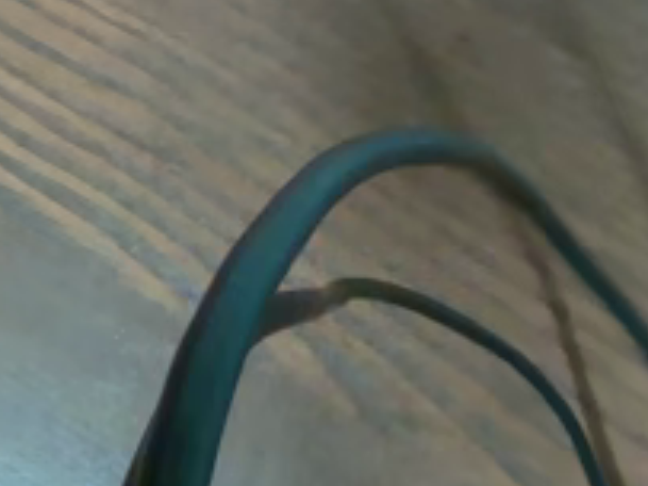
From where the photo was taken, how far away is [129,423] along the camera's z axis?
33.3 centimetres

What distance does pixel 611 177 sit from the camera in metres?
0.37

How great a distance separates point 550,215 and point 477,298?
0.04m

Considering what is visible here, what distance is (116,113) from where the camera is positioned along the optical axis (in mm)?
345

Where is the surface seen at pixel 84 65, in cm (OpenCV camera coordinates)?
(-8.2, -6.1, 34.5)

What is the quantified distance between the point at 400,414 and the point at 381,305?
0.115 feet

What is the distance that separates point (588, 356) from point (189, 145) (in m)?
0.14

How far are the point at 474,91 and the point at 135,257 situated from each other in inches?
4.95

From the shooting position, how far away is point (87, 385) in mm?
332

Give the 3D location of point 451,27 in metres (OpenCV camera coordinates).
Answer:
(0.041, -0.073, 0.365)

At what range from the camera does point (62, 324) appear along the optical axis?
0.33 m

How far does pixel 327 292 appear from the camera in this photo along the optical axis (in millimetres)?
348

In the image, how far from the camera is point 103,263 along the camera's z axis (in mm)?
338

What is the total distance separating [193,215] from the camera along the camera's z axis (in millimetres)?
344

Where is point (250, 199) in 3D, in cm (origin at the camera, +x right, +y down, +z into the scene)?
(-2.6, -1.4, 34.8)

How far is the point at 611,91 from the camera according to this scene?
0.37 metres

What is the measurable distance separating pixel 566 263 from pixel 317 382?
89 mm
